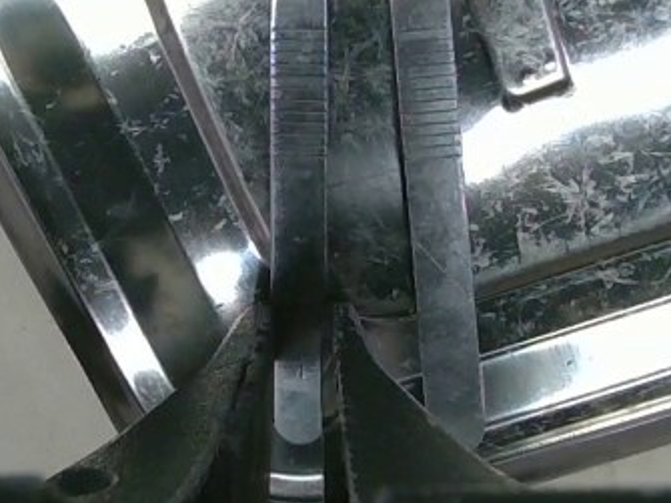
<question>Looking at this photo, what's the depth of point (151, 369)?
[a] 154 millimetres [b] 371 millimetres [c] 239 millimetres [d] 99 millimetres</question>
<answer>[a] 154 millimetres</answer>
<question>What's the depth of point (469, 307) in this frame?
[a] 145 millimetres [b] 291 millimetres</question>
<answer>[a] 145 millimetres</answer>
<question>How far from the camera would you say point (7, 73) is?
[a] 131 millimetres [b] 441 millimetres [c] 72 millimetres [d] 241 millimetres</question>
<answer>[a] 131 millimetres</answer>
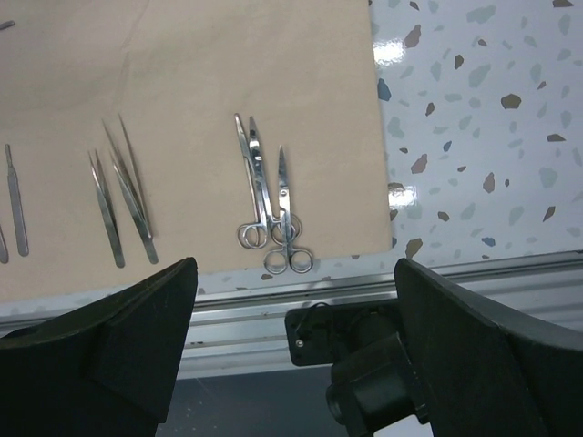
<question>Looking at this photo, what's the depth of point (470, 226)?
[a] 686 millimetres [b] 206 millimetres [c] 1252 millimetres [d] 376 millimetres</question>
<answer>[d] 376 millimetres</answer>
<question>What's the depth of point (298, 265) in this frame?
[a] 395 millimetres [b] 639 millimetres [c] 1674 millimetres [d] 1035 millimetres</question>
<answer>[a] 395 millimetres</answer>
<question>How far from the camera would you say point (514, 202) is?
[a] 1470 millimetres [b] 367 millimetres [c] 926 millimetres [d] 583 millimetres</question>
<answer>[b] 367 millimetres</answer>
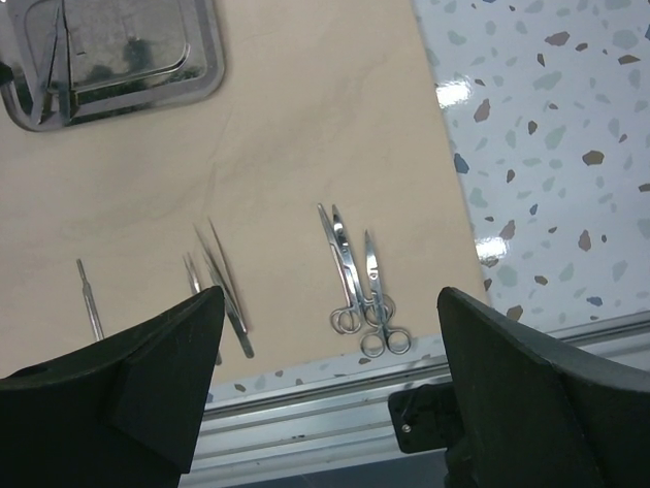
<question>Looking at this photo, what's the depth of point (537, 364)?
[a] 169 millimetres [b] 77 millimetres [c] 815 millimetres [d] 372 millimetres</question>
<answer>[b] 77 millimetres</answer>
<question>What's the depth of point (551, 173) in this frame?
[a] 384 millimetres [b] 746 millimetres</question>
<answer>[a] 384 millimetres</answer>
<question>How far from the camera would you say point (387, 27) is?
[a] 675 millimetres [b] 380 millimetres</question>
<answer>[b] 380 millimetres</answer>
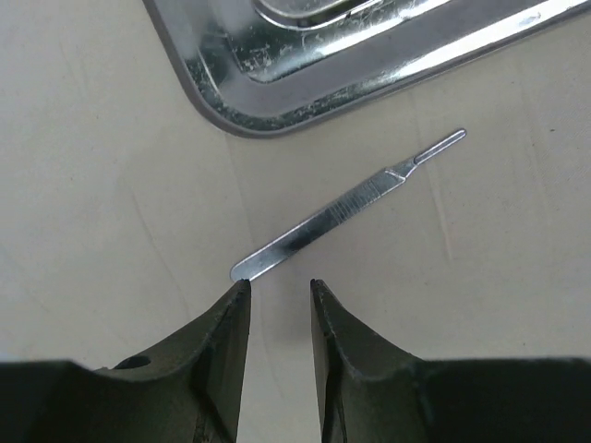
<question>Looking at this photo, what's the depth of point (190, 353)?
[a] 52 millimetres [b] 77 millimetres</question>
<answer>[b] 77 millimetres</answer>
<question>What's the depth of point (377, 260) in this frame?
[a] 110 millimetres [b] 167 millimetres [c] 253 millimetres [d] 72 millimetres</question>
<answer>[b] 167 millimetres</answer>
<question>How far from the camera would you say point (3, 264) is?
[a] 197 millimetres [b] 101 millimetres [c] 747 millimetres [d] 383 millimetres</question>
<answer>[a] 197 millimetres</answer>
